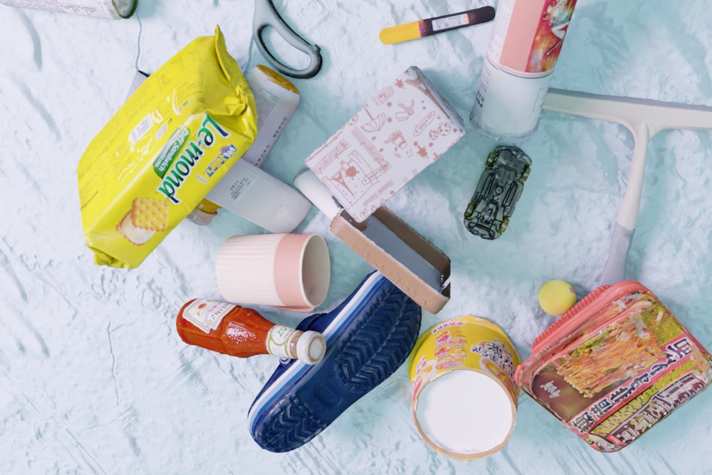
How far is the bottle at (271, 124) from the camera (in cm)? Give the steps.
Endpoints: (269, 67), (205, 225)
Real size ≈ 18.9 cm
Size in pixels = √((269 - 205)² + (225 - 67)²) = 170 px
Focal length ≈ 640 px
Depth = focal length × real size / size in pixels = 640 × 18.9 / 170 = 71.2 cm
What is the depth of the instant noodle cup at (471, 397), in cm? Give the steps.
Endpoints: (464, 316), (464, 460)
Real size ≈ 16.2 cm
Size in pixels = 460 - 316 = 144 px
Depth = focal length × real size / size in pixels = 640 × 16.2 / 144 = 72.0 cm
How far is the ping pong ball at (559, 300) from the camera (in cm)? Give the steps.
Endpoints: (538, 297), (576, 297)
Real size ≈ 4.3 cm
Size in pixels = 576 - 538 = 38 px
Depth = focal length × real size / size in pixels = 640 × 4.3 / 38 = 72.4 cm
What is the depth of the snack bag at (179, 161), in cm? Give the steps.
Endpoints: (239, 67), (83, 236)
Real size ≈ 23.7 cm
Size in pixels = √((239 - 83)² + (236 - 67)²) = 230 px
Depth = focal length × real size / size in pixels = 640 × 23.7 / 230 = 65.9 cm
